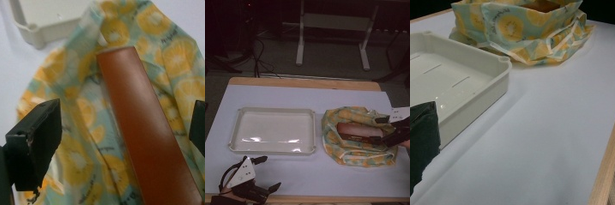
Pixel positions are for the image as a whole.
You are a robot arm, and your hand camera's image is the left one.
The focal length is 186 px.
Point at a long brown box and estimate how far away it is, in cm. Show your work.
Position in the image: (144, 132)
Endpoints: (124, 140), (168, 122)
Span in the image = sqrt((168 - 124)^2 + (140 - 122)^2) = 48 px
True span: about 4.8 cm
Distance = focal length * true span / span in the image = 186 * 4.8 / 48 = 18.6 cm
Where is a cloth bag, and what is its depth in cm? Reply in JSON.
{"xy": [89, 128], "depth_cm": 23.1}
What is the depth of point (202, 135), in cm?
8.9
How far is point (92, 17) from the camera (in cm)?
20.0
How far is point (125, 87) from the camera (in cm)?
20.0
